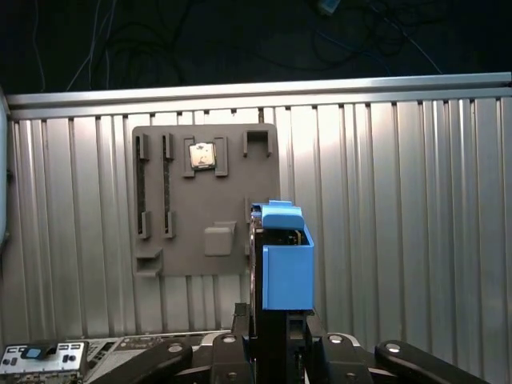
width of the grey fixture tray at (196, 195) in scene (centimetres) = 19.1
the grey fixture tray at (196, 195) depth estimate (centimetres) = 45.8
